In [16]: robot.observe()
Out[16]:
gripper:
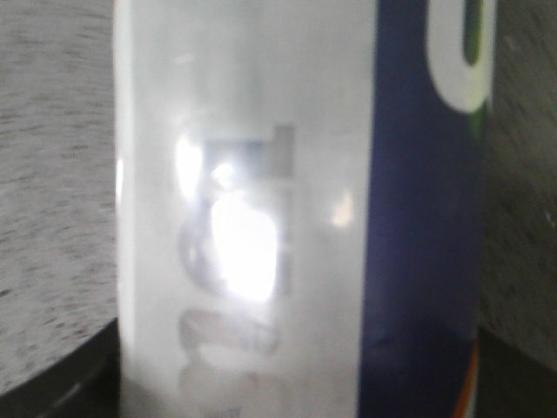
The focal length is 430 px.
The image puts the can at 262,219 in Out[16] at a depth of 0.07 m.
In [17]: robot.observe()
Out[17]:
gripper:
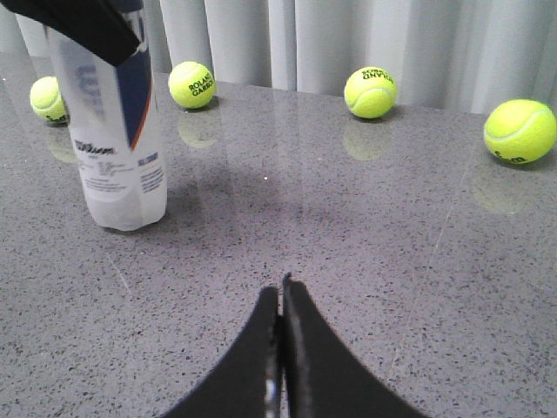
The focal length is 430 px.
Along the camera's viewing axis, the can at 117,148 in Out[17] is 0.33 m out.
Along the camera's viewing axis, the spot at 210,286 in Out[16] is 0.07 m out.
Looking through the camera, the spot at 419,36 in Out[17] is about 0.58 m away.
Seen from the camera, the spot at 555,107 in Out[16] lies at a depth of 0.16 m.
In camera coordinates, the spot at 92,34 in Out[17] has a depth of 0.28 m.
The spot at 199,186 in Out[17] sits 0.47 m from the camera.
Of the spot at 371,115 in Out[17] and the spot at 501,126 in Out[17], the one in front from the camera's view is the spot at 501,126 in Out[17].
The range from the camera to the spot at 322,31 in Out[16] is 0.06 m.
